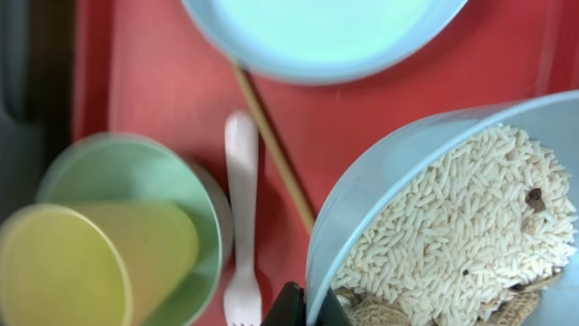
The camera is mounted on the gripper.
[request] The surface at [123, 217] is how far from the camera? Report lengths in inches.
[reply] Close to 7.0 inches.
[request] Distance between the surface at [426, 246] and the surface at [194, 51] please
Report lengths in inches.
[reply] That's roughly 7.3 inches.
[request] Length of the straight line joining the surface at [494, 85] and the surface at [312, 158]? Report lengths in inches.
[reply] I get 4.5 inches.
